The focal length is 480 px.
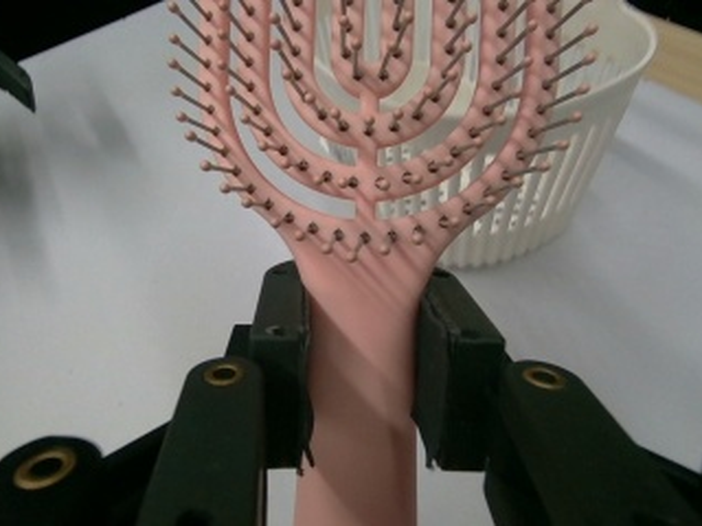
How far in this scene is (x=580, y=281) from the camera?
241 mm

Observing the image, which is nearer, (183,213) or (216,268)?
(216,268)

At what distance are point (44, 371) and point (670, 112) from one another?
389 mm

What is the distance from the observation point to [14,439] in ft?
0.721

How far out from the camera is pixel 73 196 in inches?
12.69

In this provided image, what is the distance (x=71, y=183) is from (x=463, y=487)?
32.1 cm

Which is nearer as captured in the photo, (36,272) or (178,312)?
(178,312)

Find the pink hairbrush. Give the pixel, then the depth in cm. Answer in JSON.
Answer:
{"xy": [371, 165], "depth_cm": 7.4}

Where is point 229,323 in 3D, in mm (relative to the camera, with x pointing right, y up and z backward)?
(-64, -32, -247)

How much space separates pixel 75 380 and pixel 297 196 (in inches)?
6.39

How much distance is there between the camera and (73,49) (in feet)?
1.475

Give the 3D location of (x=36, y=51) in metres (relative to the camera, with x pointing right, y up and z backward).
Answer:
(-0.364, 0.245, -0.517)

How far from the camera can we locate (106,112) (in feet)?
1.244

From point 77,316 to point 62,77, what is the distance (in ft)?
0.931

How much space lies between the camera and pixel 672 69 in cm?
35.4

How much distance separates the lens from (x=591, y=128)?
0.185 metres

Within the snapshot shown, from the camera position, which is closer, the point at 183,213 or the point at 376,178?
the point at 376,178

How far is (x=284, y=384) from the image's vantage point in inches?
2.65
